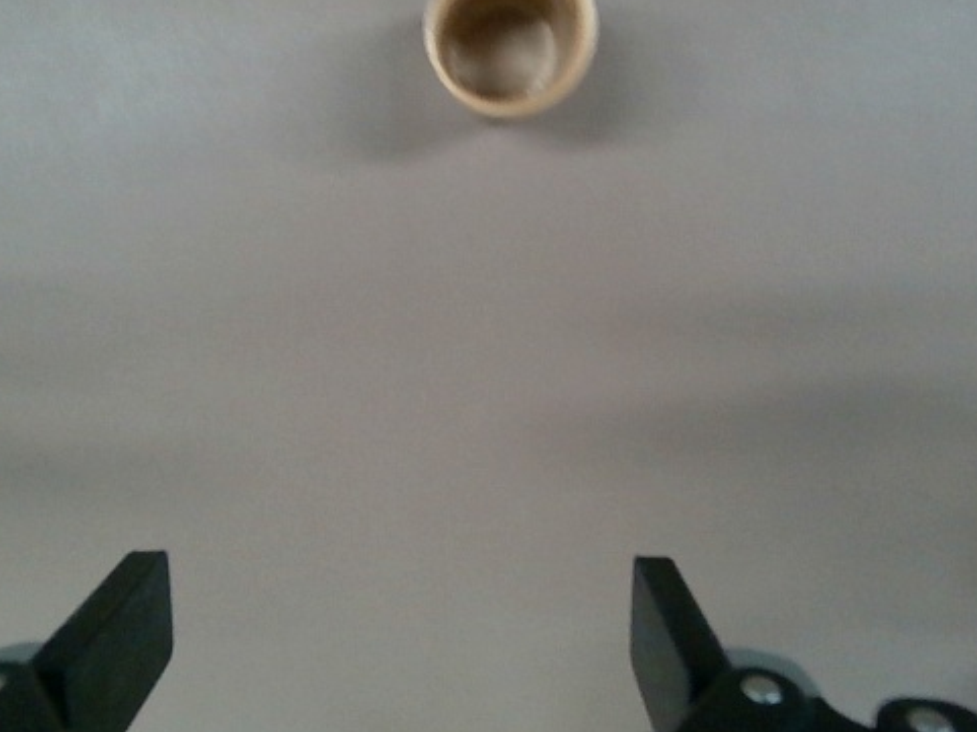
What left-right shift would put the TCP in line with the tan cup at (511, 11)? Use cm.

right by 4.6 cm

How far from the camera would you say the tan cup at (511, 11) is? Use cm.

49.2 cm

